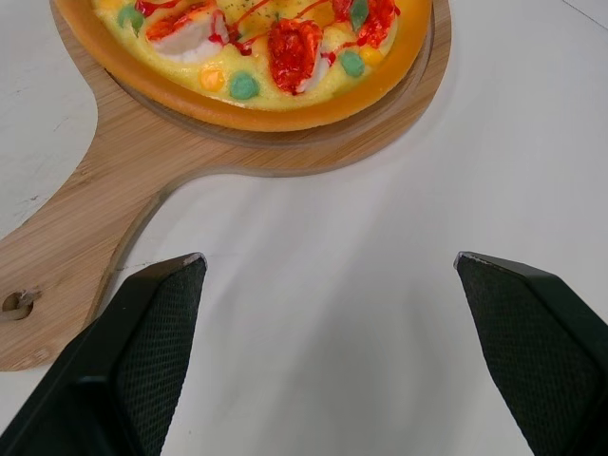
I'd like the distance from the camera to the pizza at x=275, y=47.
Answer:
about 0.146 meters
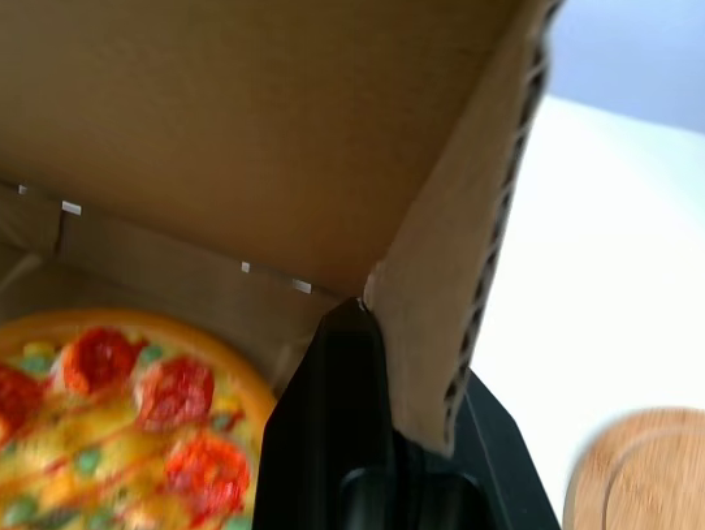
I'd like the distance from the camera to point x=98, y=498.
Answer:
about 0.181 meters
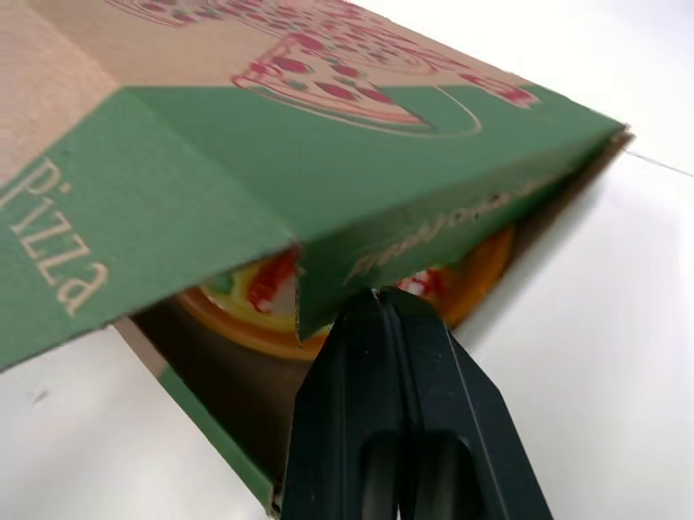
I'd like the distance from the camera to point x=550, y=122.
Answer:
about 0.148 meters
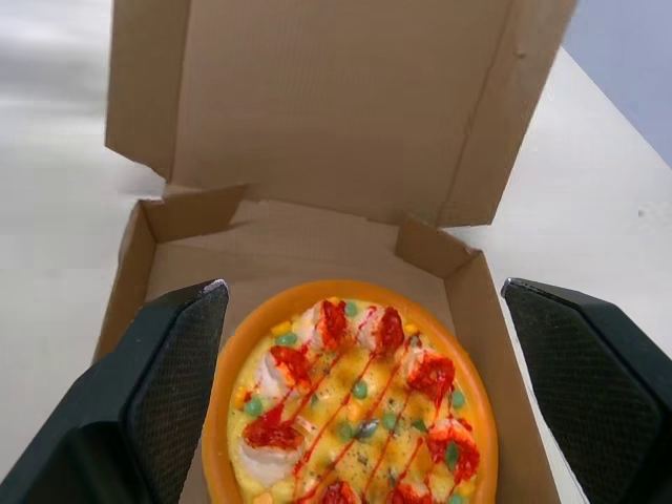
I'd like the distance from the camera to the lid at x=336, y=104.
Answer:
about 0.266 meters
